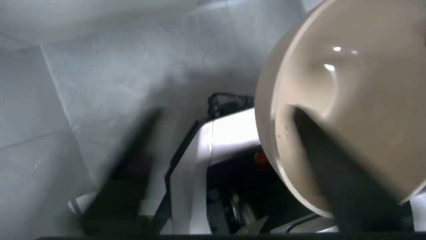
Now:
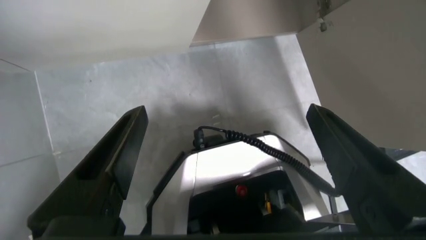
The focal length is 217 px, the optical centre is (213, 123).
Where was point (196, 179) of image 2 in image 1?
[213, 147]
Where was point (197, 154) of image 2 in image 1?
[212, 123]
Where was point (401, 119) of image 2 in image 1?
out of view
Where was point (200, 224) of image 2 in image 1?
[220, 192]
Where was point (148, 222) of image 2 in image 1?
[167, 191]
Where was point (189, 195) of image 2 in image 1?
[206, 164]
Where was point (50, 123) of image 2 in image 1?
[64, 98]
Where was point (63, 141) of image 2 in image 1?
[79, 116]
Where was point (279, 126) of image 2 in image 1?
hidden
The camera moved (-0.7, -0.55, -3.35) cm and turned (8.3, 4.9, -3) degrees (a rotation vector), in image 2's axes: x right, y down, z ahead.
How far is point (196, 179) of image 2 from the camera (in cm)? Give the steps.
Same point in image 1: (213, 147)
Lens distortion: small
With the camera's turn undone = (213, 147) rotated by (-8.3, -4.9, 3) degrees = (192, 179)
Disparity in x = 192 - 196 = -4 px, too small to triangulate
Depth by eye ≈ 50.6 cm
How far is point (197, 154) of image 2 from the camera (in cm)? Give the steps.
Same point in image 1: (212, 123)
Lens distortion: small
With the camera's turn undone = (212, 123) rotated by (-8.3, -4.9, 3) degrees = (192, 154)
Disparity in x = 192 - 197 = -5 px, too small to triangulate
Depth by eye ≈ 50.2 cm
